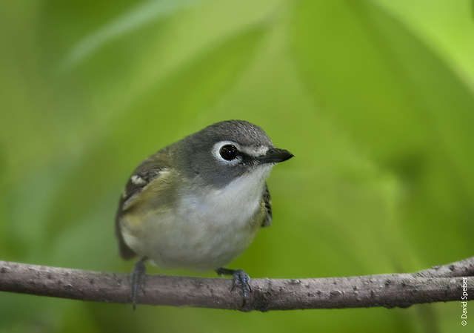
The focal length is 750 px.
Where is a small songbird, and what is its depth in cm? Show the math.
Pixel: (198, 202)
Opposite edges: (130, 279), (268, 138)
Apparent size = √((268 - 130)² + (279 - 138)²) = 197 px
True size ≈ 5.7 cm
Depth = focal length × true size / apparent size = 750 × 5.7 / 197 = 21.7 cm
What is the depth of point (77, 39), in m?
0.268
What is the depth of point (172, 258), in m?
0.222
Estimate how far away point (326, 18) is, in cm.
24.6
